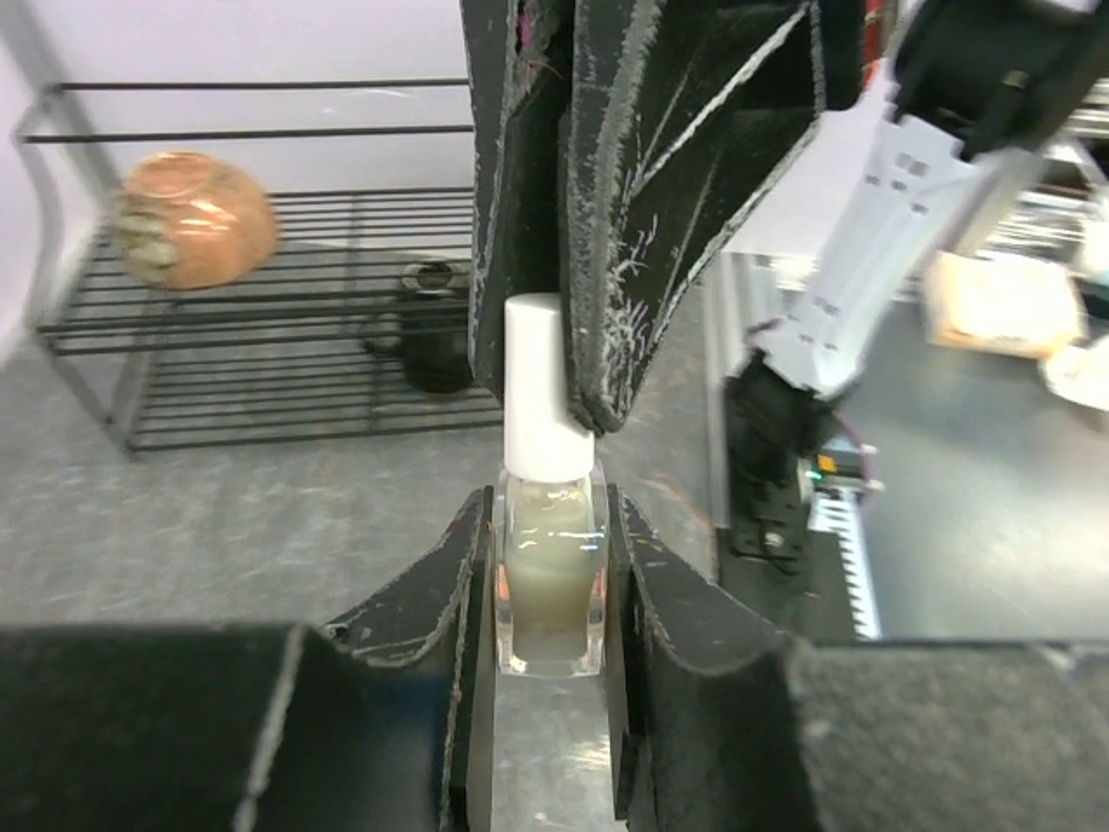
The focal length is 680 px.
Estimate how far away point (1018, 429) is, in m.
0.693
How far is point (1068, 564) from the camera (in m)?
0.602
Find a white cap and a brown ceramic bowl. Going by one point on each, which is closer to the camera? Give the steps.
White cap: pixel (548, 449), depth ≈ 11.7 cm
Brown ceramic bowl: pixel (194, 224), depth ≈ 52.1 cm
Comparison: 11.7 < 52.1
Closer: white cap
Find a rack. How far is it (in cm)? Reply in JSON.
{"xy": [283, 354], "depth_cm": 69.1}
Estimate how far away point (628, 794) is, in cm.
11.1
